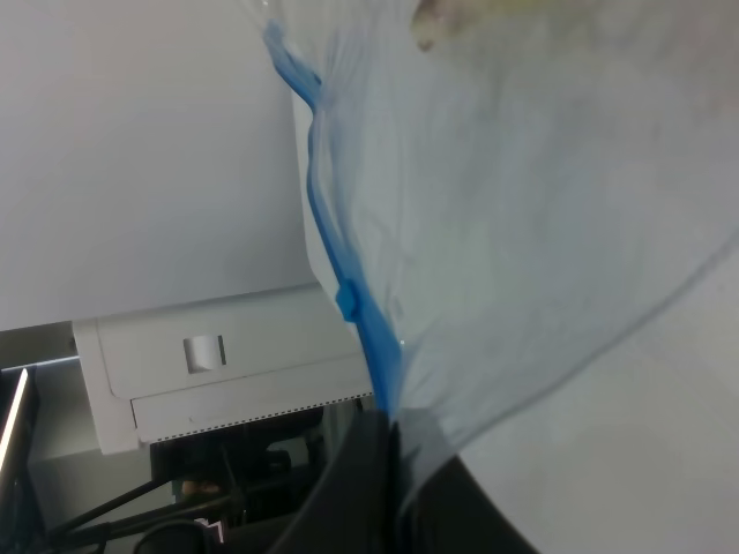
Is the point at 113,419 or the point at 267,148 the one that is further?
the point at 113,419

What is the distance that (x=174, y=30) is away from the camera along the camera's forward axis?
65.6 centimetres

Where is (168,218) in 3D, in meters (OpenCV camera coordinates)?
(-0.212, -0.067, 0.743)

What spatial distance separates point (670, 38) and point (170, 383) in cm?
112.2

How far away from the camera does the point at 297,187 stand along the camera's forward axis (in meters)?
0.760

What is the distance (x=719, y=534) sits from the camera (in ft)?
0.713

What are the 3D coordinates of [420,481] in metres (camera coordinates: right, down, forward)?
(0.007, 0.026, 0.092)

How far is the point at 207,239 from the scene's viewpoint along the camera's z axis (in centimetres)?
76.5

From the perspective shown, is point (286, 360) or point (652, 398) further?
point (286, 360)

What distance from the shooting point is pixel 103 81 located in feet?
2.170

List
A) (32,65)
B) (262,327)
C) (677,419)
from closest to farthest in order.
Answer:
(677,419) < (32,65) < (262,327)

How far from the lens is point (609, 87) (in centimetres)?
24.0

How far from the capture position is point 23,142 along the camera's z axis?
0.672m

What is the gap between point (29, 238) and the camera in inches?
28.23

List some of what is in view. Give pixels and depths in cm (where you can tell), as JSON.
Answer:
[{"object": "strip", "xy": [346, 290]}, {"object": "white box", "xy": [218, 371], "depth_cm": 122.2}]

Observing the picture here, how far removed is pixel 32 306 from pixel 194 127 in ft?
0.865

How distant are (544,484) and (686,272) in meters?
0.141

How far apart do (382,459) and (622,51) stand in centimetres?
18.5
